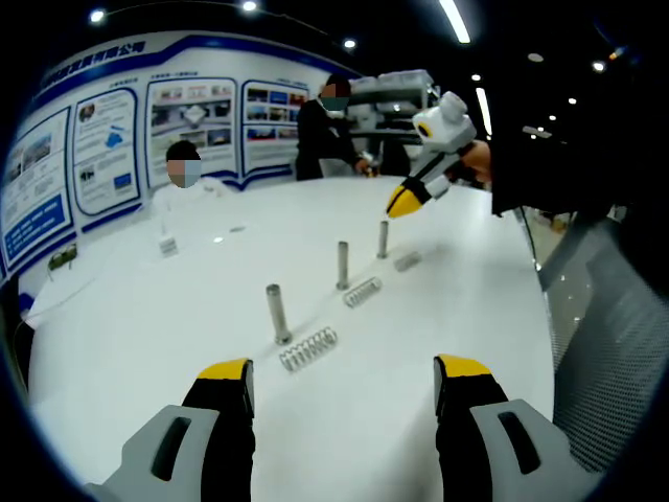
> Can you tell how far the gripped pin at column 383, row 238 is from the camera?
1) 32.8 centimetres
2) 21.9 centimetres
1) 32.8 centimetres
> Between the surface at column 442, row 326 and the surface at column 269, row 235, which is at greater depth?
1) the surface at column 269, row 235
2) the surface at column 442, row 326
1) the surface at column 269, row 235
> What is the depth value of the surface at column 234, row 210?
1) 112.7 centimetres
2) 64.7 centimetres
2) 64.7 centimetres
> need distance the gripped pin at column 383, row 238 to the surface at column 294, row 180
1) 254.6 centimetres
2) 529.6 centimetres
1) 254.6 centimetres
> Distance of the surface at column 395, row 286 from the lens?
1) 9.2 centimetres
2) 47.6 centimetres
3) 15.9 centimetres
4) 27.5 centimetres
4) 27.5 centimetres
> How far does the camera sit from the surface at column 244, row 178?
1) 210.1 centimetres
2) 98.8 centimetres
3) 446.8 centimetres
1) 210.1 centimetres
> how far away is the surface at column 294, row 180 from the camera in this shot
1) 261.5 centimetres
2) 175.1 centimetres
1) 261.5 centimetres
